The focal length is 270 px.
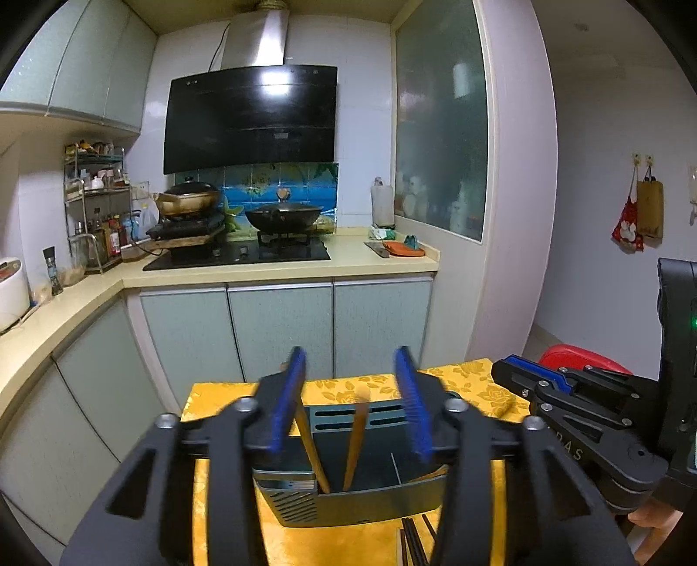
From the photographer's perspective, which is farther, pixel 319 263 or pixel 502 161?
pixel 319 263

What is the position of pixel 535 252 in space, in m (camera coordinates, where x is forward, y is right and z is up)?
(0.719, 0.615, 0.121)

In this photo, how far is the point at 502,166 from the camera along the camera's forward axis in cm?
59.5

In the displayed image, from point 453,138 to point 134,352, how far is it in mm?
1430

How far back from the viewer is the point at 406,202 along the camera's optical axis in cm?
122.6

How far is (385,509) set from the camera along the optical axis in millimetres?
223

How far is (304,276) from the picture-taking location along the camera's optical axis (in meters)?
0.88

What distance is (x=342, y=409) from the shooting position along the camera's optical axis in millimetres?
239

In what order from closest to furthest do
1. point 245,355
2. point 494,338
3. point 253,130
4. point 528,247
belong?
point 528,247 → point 494,338 → point 245,355 → point 253,130

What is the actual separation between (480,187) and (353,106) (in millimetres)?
908

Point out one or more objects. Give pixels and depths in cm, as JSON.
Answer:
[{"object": "grey utensil holder", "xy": [348, 500], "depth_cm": 19.9}]

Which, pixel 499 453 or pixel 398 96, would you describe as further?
pixel 398 96

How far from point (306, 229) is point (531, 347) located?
184.9cm

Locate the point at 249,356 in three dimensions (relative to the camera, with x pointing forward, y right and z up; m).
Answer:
(0.946, -0.372, -0.254)

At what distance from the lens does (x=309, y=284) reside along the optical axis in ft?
2.93

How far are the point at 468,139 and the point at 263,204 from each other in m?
1.00

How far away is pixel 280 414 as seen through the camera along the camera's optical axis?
0.238 feet

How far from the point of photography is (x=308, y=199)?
131.7 cm
